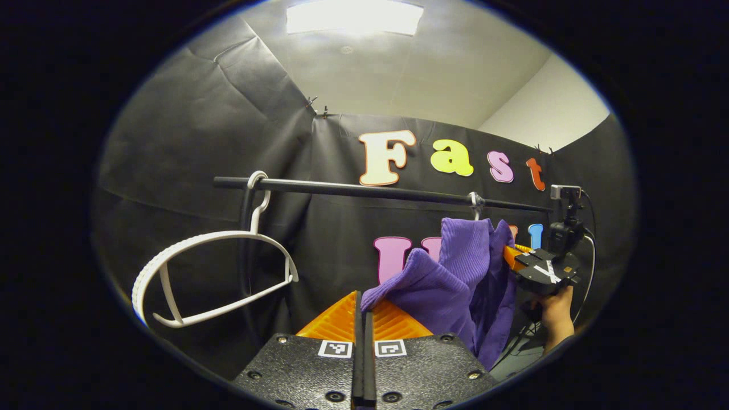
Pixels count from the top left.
measured depth of the surface at [251, 313]: 40.8 cm.
measured depth of the black rail at pixel [369, 191]: 23.9 cm.
measured depth of the surface at [344, 261]: 73.0 cm.
measured depth of the surface at [386, 131]: 85.9 cm.
measured depth of the surface at [398, 105]: 170.1 cm.
measured depth of the surface at [408, 245]: 73.0 cm.
